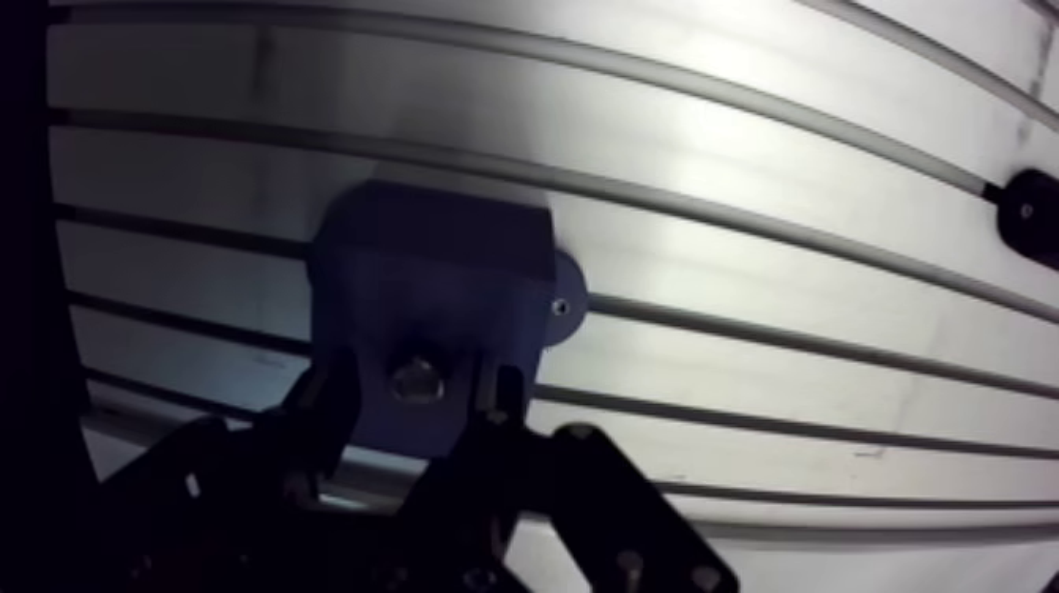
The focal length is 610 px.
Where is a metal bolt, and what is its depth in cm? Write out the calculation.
Position in the image: (416, 384)
Edges: (391, 380), (442, 380)
Apparent span = 442 - 391 = 51 px
Physical span ~ 1.6 cm
Depth = focal length * physical span / apparent span = 610 * 1.6 / 51 = 19.1 cm
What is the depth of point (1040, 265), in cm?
24.3
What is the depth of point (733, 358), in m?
0.27
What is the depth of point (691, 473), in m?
0.30
